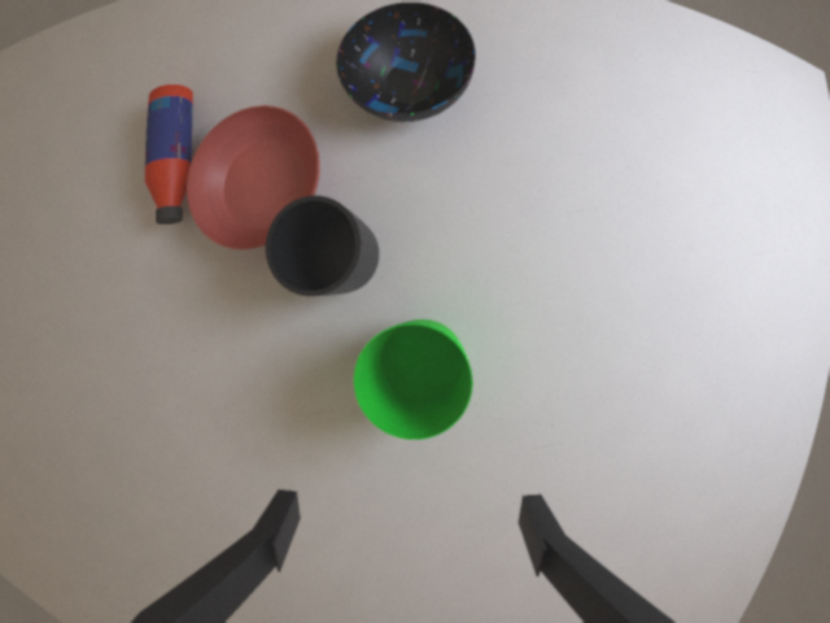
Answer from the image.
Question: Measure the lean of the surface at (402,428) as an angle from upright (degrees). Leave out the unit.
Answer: 1

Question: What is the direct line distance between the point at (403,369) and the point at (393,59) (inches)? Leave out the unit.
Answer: 12.2

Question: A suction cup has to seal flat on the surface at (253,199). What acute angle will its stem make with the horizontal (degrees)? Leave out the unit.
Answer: 90

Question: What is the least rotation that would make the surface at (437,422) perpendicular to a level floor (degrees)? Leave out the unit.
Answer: 1

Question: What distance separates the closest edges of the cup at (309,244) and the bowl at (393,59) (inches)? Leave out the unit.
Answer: 3.4

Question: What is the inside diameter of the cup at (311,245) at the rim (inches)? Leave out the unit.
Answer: 2.7

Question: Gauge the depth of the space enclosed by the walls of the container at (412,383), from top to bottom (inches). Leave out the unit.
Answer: 3.7

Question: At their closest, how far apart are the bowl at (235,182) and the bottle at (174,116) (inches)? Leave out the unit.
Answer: 0.5

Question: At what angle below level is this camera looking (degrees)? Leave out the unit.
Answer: 84

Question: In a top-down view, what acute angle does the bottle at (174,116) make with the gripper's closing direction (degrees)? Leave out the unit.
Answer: 82

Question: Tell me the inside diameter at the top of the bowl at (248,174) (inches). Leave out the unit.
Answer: 5.4

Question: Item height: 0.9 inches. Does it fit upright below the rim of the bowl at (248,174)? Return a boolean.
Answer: true

